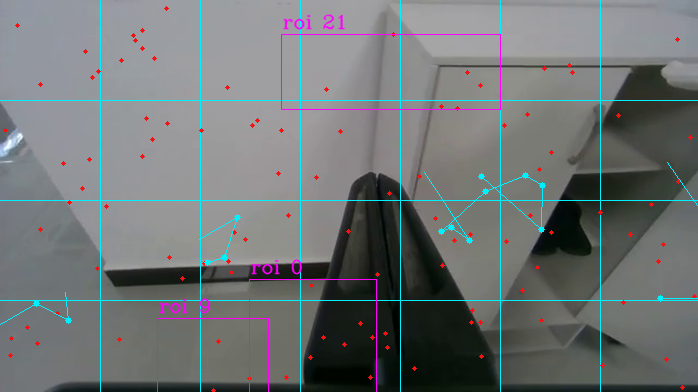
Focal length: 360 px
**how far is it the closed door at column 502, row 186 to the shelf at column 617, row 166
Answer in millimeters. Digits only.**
249

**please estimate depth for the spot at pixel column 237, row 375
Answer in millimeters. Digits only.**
843

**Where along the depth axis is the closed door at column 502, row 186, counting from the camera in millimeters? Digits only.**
529

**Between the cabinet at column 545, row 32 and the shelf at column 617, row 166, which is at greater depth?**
shelf

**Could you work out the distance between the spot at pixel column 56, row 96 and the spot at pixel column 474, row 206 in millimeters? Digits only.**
768

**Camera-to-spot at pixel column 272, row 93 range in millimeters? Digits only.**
678

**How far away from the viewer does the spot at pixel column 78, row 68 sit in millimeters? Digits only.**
617

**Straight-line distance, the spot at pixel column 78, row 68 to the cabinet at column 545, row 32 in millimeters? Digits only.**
758

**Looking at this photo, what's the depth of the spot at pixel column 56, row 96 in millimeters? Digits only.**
645

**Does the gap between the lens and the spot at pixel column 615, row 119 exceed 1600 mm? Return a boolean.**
false

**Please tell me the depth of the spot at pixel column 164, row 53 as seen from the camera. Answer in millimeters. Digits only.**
614

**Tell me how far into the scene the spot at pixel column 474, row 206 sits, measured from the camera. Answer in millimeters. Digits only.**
553

